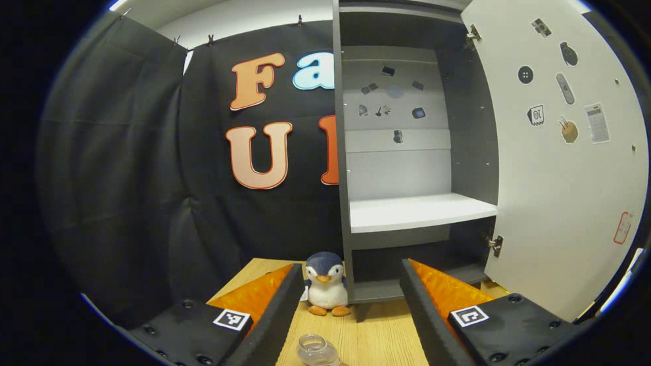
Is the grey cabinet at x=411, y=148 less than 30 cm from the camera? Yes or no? no
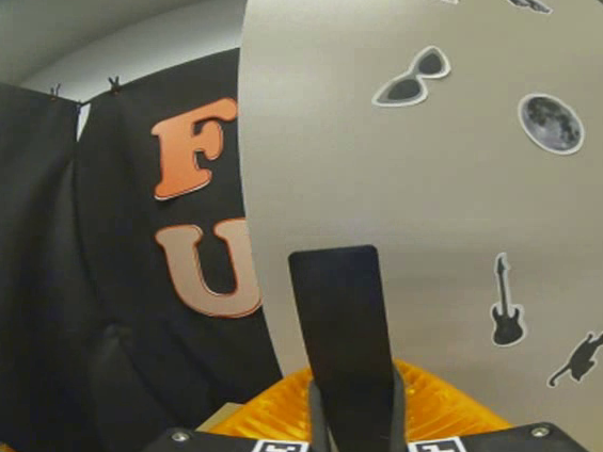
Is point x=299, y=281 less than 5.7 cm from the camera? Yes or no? no
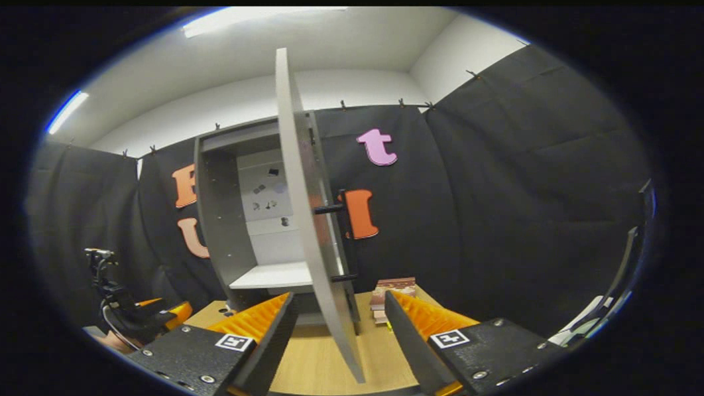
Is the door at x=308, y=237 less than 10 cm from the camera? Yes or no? no
